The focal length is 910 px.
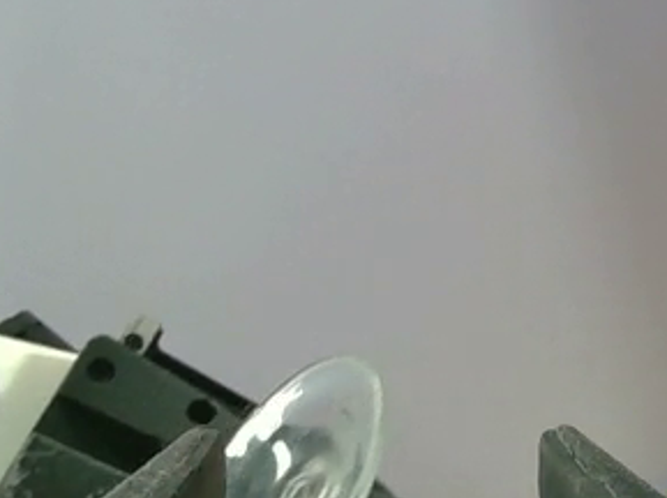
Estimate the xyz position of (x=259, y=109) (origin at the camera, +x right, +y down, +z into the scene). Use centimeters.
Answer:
(-6.5, -12.3, 83.7)

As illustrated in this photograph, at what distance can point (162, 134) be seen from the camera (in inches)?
32.95

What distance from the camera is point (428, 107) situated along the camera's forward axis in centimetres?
84.4

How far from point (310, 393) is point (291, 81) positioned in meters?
0.65

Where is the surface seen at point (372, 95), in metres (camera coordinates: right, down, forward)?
(0.037, -0.137, 0.840)

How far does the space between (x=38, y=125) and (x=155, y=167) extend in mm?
107

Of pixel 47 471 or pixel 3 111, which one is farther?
pixel 3 111

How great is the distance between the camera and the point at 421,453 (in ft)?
2.96

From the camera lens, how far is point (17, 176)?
32.99 inches

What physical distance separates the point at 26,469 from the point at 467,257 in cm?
66.0

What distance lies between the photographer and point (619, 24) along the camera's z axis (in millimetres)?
844

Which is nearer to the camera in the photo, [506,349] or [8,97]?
[8,97]

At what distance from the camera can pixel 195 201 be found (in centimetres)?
84.9

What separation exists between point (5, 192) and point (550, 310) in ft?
1.71

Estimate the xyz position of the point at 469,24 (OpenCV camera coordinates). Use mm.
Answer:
(124, -201, 834)

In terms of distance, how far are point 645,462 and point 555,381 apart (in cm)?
14.1

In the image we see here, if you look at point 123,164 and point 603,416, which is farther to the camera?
point 603,416

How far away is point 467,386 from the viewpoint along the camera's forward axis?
89.3 cm

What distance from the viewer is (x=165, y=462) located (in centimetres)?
12.4

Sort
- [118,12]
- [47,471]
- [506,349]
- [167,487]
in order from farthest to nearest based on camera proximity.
1. [506,349]
2. [118,12]
3. [47,471]
4. [167,487]

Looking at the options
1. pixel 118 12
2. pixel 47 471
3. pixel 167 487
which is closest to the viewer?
pixel 167 487

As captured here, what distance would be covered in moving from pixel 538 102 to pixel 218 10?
0.30 m

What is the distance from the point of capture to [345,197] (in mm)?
855
